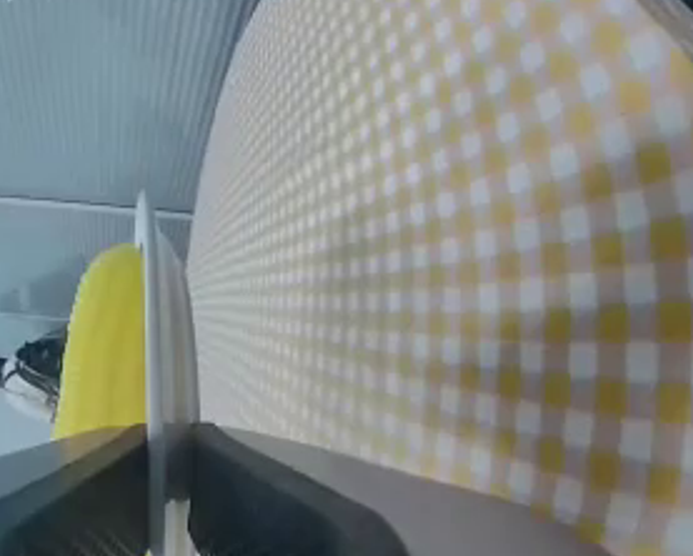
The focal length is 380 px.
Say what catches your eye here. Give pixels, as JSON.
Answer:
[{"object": "plate", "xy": [148, 351]}, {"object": "corn", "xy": [103, 326]}]

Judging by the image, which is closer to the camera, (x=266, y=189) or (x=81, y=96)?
(x=266, y=189)

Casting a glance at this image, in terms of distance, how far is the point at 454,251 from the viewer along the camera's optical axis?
0.179 m

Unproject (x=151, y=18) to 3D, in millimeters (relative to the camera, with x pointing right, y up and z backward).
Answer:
(-314, 482, -534)

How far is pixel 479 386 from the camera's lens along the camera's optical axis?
162 mm

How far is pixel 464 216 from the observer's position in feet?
0.572

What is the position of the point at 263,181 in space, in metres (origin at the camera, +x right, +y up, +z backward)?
(-0.086, 0.106, -0.406)

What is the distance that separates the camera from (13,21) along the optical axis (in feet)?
1.348

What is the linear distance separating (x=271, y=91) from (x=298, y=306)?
24.8 centimetres

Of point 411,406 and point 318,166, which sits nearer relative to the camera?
point 411,406

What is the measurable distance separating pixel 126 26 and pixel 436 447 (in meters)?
0.767

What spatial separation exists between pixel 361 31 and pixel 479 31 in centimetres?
10.9

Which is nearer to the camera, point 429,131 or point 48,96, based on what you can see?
point 429,131

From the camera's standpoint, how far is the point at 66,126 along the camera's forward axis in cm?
65.8

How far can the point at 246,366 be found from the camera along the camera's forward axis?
1.367ft

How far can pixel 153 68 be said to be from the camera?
62.5cm

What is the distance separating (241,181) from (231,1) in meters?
0.379

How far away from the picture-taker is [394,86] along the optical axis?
0.704 feet
